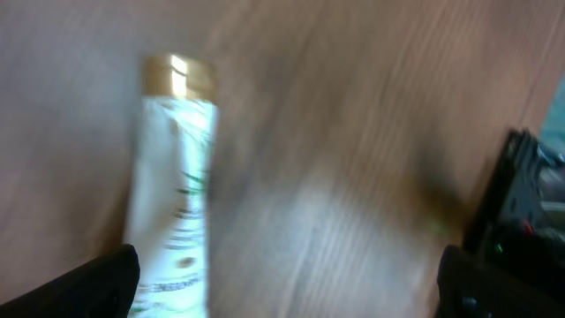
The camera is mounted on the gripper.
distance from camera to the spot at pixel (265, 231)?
The spot at pixel (265, 231) sits about 25.1 cm away.
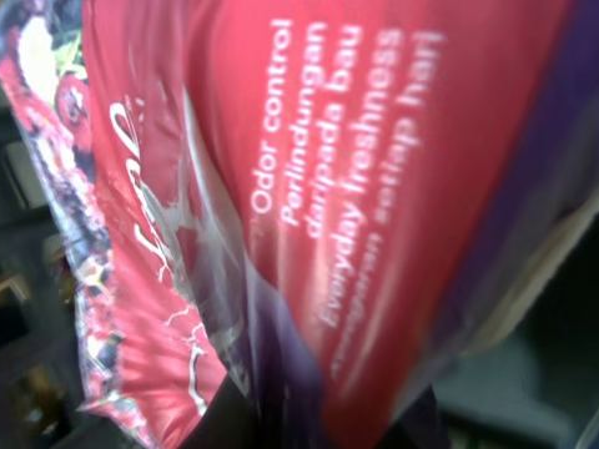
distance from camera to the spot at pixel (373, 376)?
The spot at pixel (373, 376) sits about 6.6 cm away.
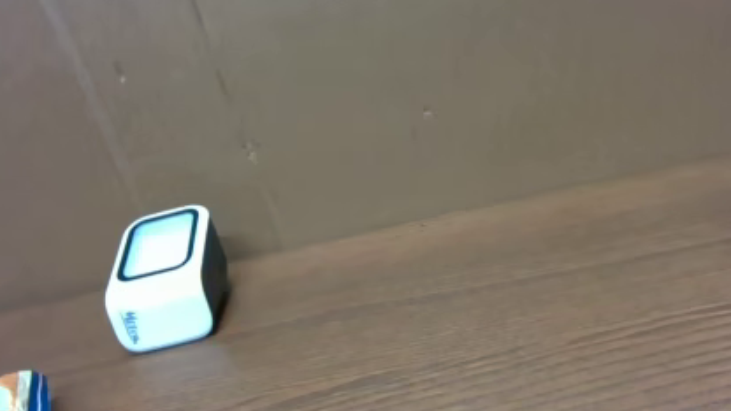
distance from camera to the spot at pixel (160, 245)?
The spot at pixel (160, 245) sits about 54.9 cm away.
